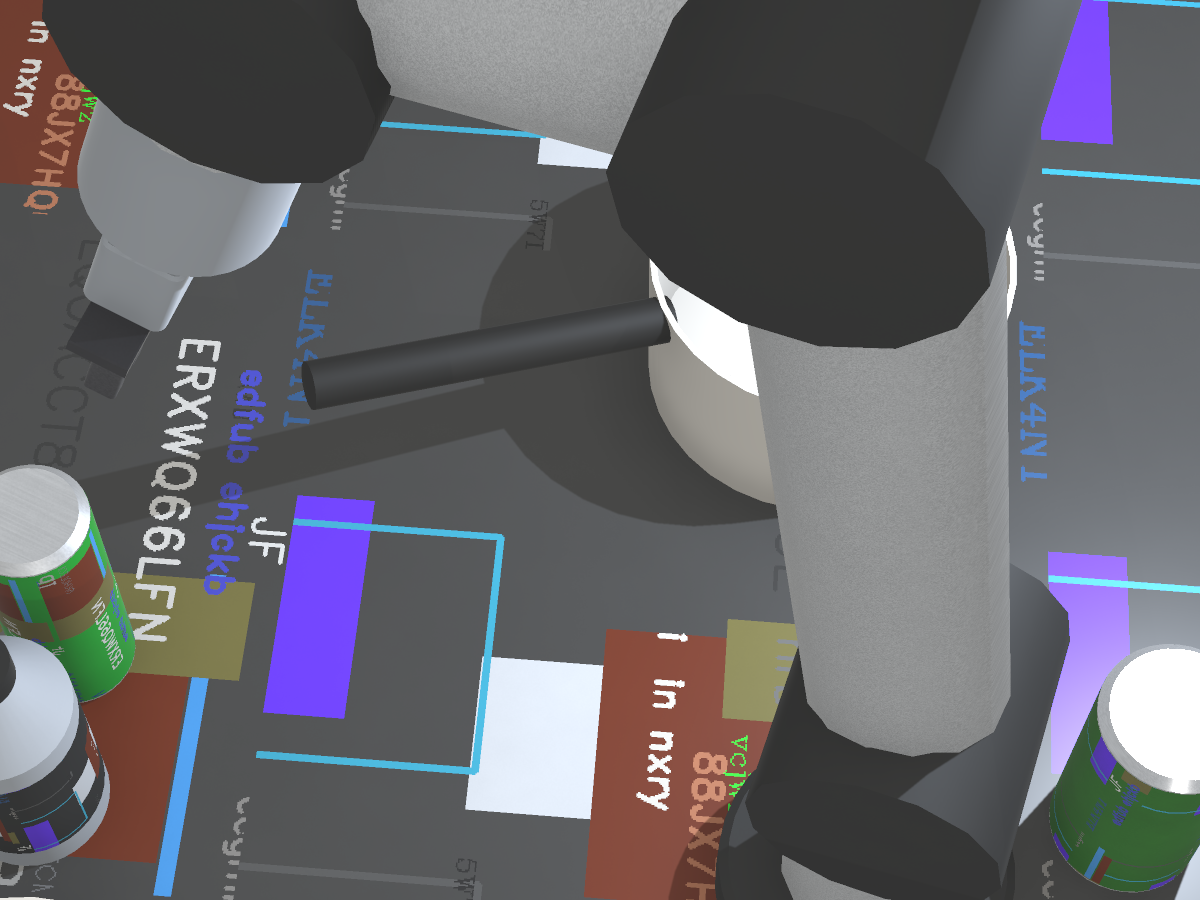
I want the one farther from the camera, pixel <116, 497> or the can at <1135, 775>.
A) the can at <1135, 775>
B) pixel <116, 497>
B) pixel <116, 497>
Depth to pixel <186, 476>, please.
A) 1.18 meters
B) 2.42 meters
A) 1.18 meters
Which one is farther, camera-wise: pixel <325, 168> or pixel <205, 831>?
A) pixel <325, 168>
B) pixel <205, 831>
B) pixel <205, 831>
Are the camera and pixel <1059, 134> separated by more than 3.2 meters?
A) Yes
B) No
B) No
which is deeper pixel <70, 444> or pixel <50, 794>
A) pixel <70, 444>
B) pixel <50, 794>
A) pixel <70, 444>
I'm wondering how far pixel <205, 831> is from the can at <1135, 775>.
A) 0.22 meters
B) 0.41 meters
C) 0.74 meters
B) 0.41 meters
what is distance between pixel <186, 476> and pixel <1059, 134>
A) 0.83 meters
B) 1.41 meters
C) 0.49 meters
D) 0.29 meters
C) 0.49 meters
